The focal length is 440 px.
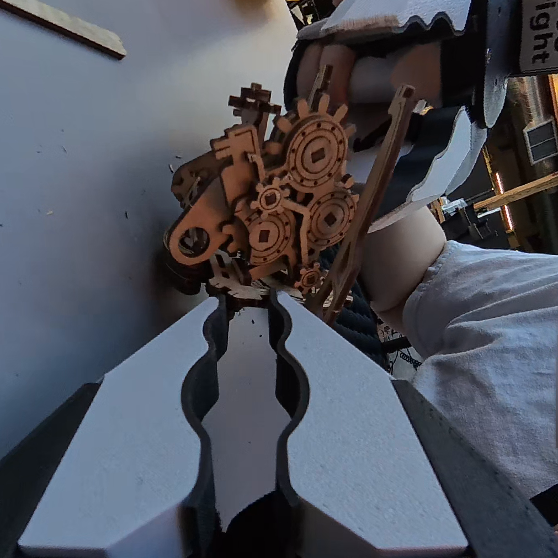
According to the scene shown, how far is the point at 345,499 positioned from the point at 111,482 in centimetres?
3.8

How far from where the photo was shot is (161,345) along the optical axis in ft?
0.343

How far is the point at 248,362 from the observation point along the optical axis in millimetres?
204

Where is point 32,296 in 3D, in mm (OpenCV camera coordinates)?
(-65, 5, 112)

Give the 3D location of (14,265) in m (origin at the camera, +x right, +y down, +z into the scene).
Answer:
(-0.068, -0.003, 0.111)

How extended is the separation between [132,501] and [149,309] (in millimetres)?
94

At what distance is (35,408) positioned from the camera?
0.101 m

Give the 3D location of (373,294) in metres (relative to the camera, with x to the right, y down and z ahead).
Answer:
(0.091, 0.019, 0.442)

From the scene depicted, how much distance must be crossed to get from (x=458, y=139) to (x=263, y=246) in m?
0.131

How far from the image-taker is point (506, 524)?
6.4 centimetres

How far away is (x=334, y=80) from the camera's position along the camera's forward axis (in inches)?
9.82

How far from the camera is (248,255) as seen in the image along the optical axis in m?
0.143

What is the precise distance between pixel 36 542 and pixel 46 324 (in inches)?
2.61

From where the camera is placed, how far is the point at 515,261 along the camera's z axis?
39.0 centimetres

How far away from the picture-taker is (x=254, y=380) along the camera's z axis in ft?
0.666

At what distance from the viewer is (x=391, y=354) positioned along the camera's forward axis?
335.6 cm
